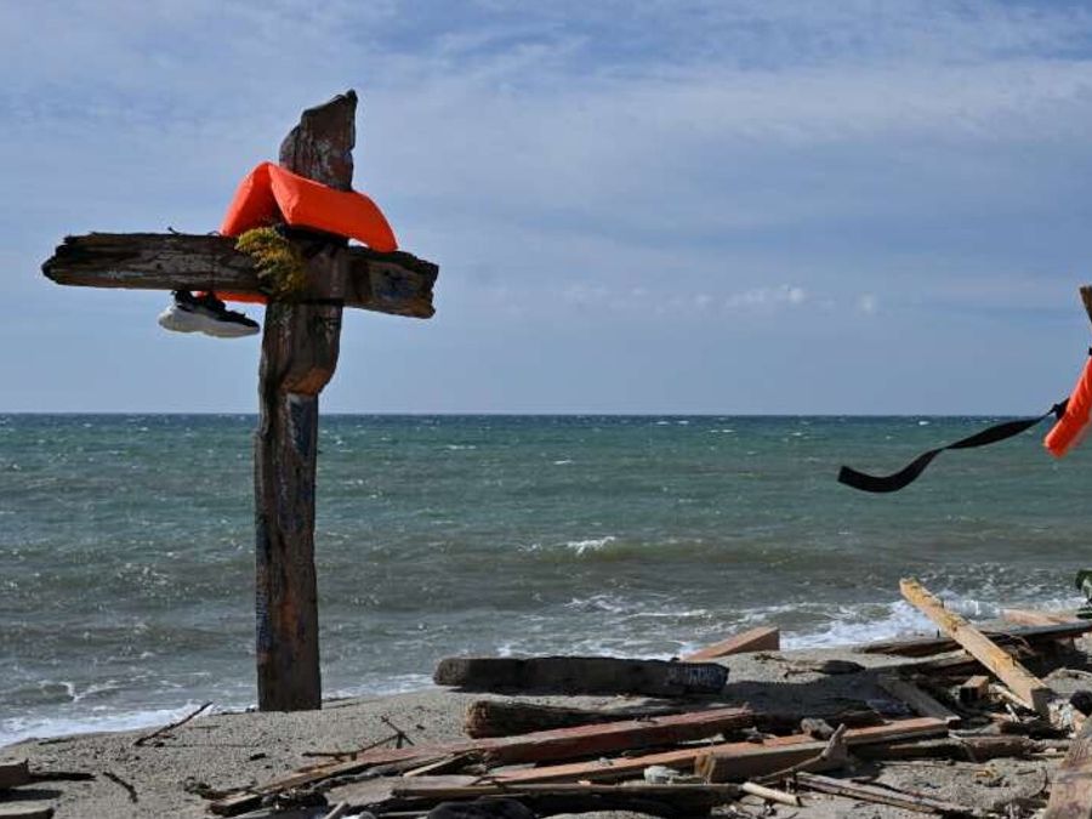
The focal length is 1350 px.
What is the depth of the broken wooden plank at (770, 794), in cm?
582.8
